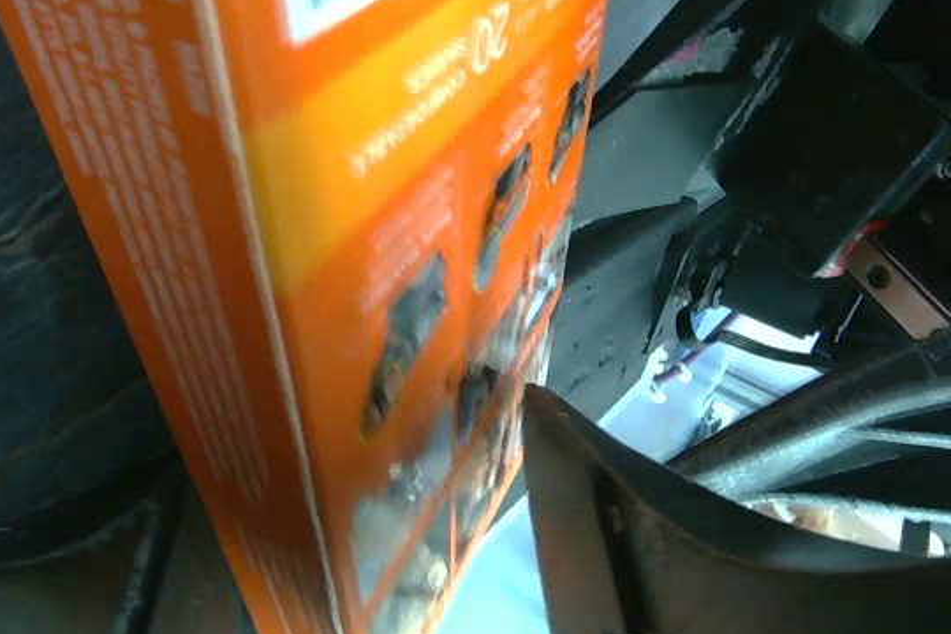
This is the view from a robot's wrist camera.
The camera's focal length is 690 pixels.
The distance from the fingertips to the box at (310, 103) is 10.1 centimeters.
